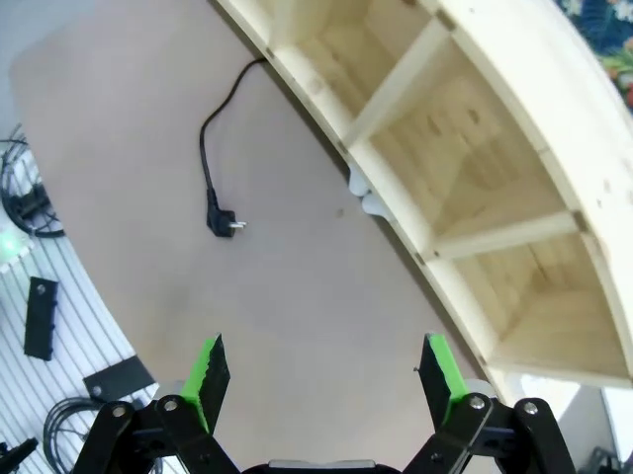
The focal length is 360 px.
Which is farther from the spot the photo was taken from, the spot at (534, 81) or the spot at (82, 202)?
the spot at (82, 202)
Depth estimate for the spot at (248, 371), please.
approximately 465mm
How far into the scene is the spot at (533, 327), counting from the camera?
approximately 464mm
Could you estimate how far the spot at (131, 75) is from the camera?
approximately 483mm
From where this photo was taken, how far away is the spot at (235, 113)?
approximately 516mm
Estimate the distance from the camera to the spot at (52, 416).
approximately 468mm
